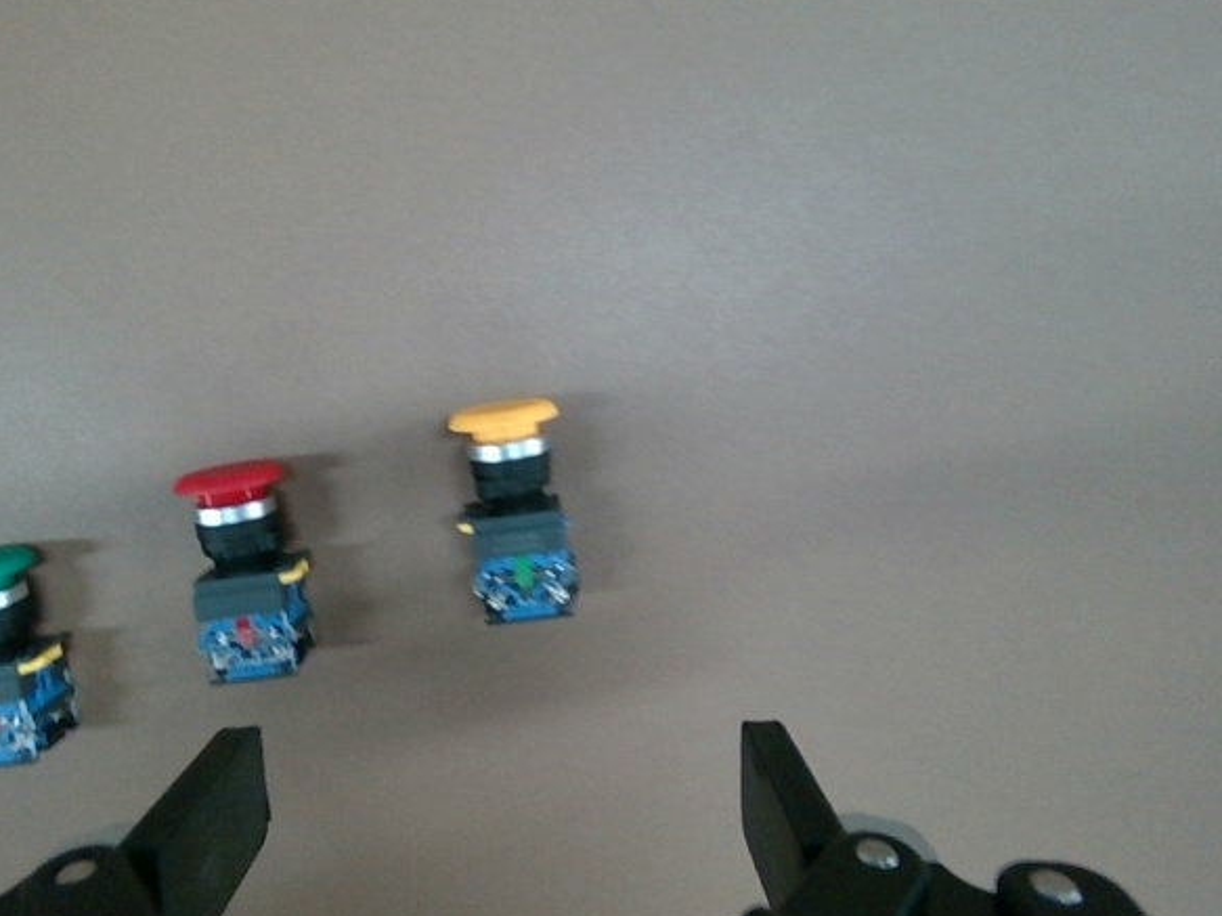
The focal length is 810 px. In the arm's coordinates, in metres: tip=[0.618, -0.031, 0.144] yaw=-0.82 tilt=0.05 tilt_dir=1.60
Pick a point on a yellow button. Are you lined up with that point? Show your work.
Yellow button: pixel (510, 514)
Where the gripper would land: (535, 579)
Error right in the image: about -0.008 m
Error up in the image: about 0.024 m
Image right, in the arm's axes = (cos(yaw), sin(yaw)) = (cos(-0.82), sin(-0.82)) = (0.682, -0.731)
Image up, in the arm's axes = (-sin(yaw), cos(yaw)) = (0.731, 0.682)
Move = error right * image right + error up * image up = -0.008 * (0.682, -0.731) + 0.024 * (0.731, 0.682) = (0.012, 0.022) m
New position = tip + move = (0.618, -0.031) + (0.012, 0.022) = (0.630, -0.009) m
Length of the move = sqrt(0.012^2 + 0.022^2) = 0.025 m
Lined up (within 0.02 m)? 0.025 >= 0.02, so no
